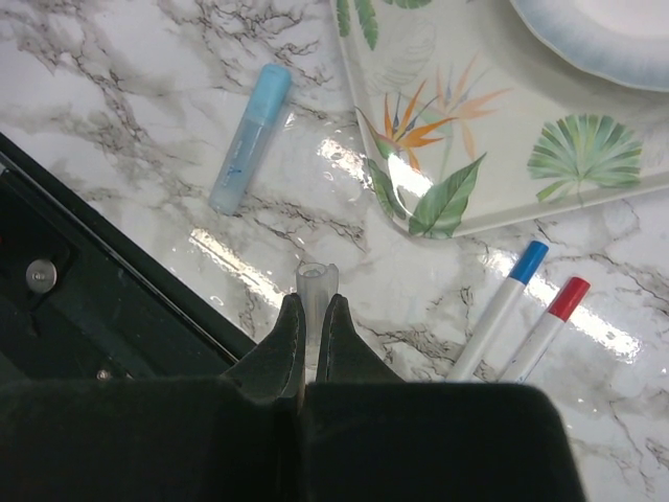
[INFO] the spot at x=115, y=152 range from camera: 34.6 cm
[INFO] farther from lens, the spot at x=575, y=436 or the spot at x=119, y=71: The spot at x=119, y=71
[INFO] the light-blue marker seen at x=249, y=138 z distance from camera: 30.9 cm
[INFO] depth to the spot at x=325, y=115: 31.4 cm
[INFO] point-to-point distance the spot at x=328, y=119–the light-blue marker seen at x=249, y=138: 6.2 cm
